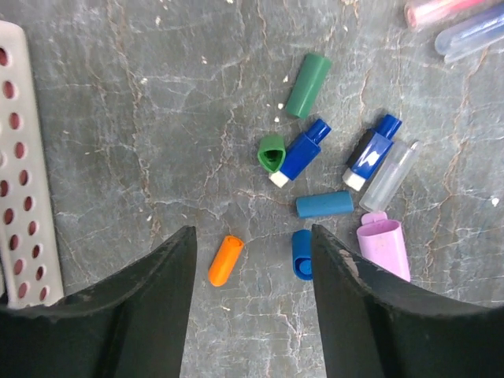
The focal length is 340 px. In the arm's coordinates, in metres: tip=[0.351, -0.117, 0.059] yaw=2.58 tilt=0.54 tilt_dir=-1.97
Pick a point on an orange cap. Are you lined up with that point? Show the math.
Orange cap: at (231, 246)
Where the gripper would land: (261, 192)
Offset right in the picture ≈ -0.017 m
Offset up in the picture ≈ -0.032 m
Picture right, in the arm's axes = (cos(yaw), sin(yaw)) = (cos(2.58), sin(2.58)) = (-0.846, 0.533)
Picture up, in the arm's axes = (-sin(yaw), cos(yaw)) = (-0.533, -0.846)
Move = offset right * picture right + offset up * picture up = -0.017 * (-0.846, 0.533) + (-0.032) * (-0.533, -0.846) = (0.031, 0.018) m
Goal = tip + move = (0.351, -0.117) + (0.031, 0.018) = (0.382, -0.099) m
Length of the move = sqrt(0.031^2 + 0.018^2) = 0.036 m
Lined up (within 0.02 m)? 0.036 >= 0.02, so no
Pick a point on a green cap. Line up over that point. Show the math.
Green cap: at (272, 153)
Where the gripper would land: (261, 192)
Offset right in the picture ≈ 0.006 m
Offset up in the picture ≈ 0.028 m
Picture right, in the arm's axes = (cos(yaw), sin(yaw)) = (cos(2.58), sin(2.58)) = (-0.846, 0.533)
Picture up, in the arm's axes = (-sin(yaw), cos(yaw)) = (-0.533, -0.846)
Move = offset right * picture right + offset up * picture up = 0.006 * (-0.846, 0.533) + 0.028 * (-0.533, -0.846) = (-0.020, -0.020) m
Goal = tip + move = (0.351, -0.117) + (-0.020, -0.020) = (0.331, -0.137) m
Length of the move = sqrt((-0.020)^2 + (-0.020)^2) = 0.028 m
Lined up before the move (within 0.02 m)? 0.028 >= 0.02, so no
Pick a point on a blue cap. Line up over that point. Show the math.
Blue cap: at (302, 239)
Where the gripper would land: (261, 192)
Offset right in the picture ≈ 0.023 m
Offset up in the picture ≈ -0.023 m
Picture right, in the arm's axes = (cos(yaw), sin(yaw)) = (cos(2.58), sin(2.58)) = (-0.846, 0.533)
Picture up, in the arm's axes = (-sin(yaw), cos(yaw)) = (-0.533, -0.846)
Move = offset right * picture right + offset up * picture up = 0.023 * (-0.846, 0.533) + (-0.023) * (-0.533, -0.846) = (-0.007, 0.032) m
Goal = tip + move = (0.351, -0.117) + (-0.007, 0.032) = (0.344, -0.085) m
Length of the move = sqrt((-0.007)^2 + 0.032^2) = 0.033 m
Lined up before the move (within 0.02 m)? 0.033 >= 0.02, so no
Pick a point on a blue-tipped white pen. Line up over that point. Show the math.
Blue-tipped white pen: at (498, 21)
Where the gripper would land: (261, 192)
Offset right in the picture ≈ 0.108 m
Offset up in the picture ≈ 0.087 m
Picture right, in the arm's axes = (cos(yaw), sin(yaw)) = (cos(2.58), sin(2.58)) = (-0.846, 0.533)
Picture up, in the arm's axes = (-sin(yaw), cos(yaw)) = (-0.533, -0.846)
Move = offset right * picture right + offset up * picture up = 0.108 * (-0.846, 0.533) + 0.087 * (-0.533, -0.846) = (-0.138, -0.016) m
Goal = tip + move = (0.351, -0.117) + (-0.138, -0.016) = (0.213, -0.133) m
Length of the move = sqrt((-0.138)^2 + (-0.016)^2) = 0.139 m
Lined up before the move (within 0.02 m)? 0.139 >= 0.02, so no
